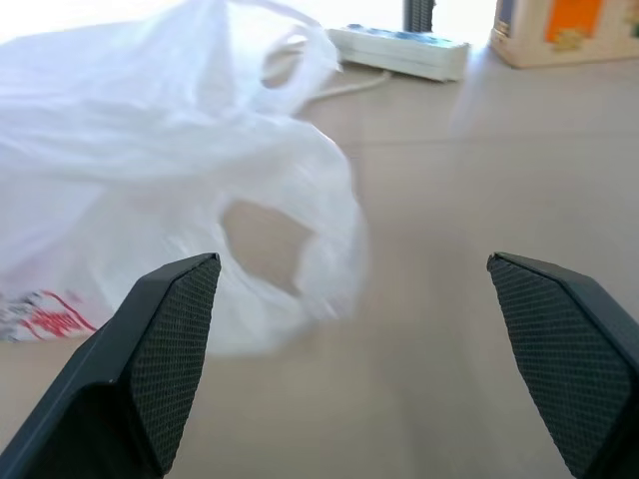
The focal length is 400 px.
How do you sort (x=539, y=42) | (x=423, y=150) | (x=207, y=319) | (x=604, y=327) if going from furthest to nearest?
(x=539, y=42)
(x=423, y=150)
(x=207, y=319)
(x=604, y=327)

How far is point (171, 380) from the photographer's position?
0.070 m

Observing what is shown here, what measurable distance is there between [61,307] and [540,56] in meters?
0.495

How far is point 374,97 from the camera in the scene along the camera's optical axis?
1.342 feet

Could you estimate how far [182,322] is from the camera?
76mm

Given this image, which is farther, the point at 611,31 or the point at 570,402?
the point at 611,31

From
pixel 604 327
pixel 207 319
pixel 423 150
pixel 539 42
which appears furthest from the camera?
pixel 539 42

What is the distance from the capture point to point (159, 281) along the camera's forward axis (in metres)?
0.076

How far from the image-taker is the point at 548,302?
7.7 cm

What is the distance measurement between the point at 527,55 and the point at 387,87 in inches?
6.31

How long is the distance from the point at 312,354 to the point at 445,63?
1.193ft

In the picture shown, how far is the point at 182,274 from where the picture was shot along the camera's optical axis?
81 millimetres

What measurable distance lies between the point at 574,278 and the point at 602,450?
3.0 centimetres

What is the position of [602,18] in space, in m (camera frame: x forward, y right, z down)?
(0.393, 0.286, -0.226)

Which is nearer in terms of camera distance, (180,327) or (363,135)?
(180,327)

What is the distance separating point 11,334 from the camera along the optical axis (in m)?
0.158

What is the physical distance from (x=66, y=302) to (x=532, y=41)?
0.487 m

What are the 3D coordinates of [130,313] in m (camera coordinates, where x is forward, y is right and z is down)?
(0.067, -0.032, 0.012)

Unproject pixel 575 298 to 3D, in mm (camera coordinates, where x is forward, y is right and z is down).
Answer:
(70, 46, 11)

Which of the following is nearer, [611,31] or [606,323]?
[606,323]

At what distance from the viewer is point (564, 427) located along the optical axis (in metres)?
0.071

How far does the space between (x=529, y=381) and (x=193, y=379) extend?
0.071 m

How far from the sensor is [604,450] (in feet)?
0.200
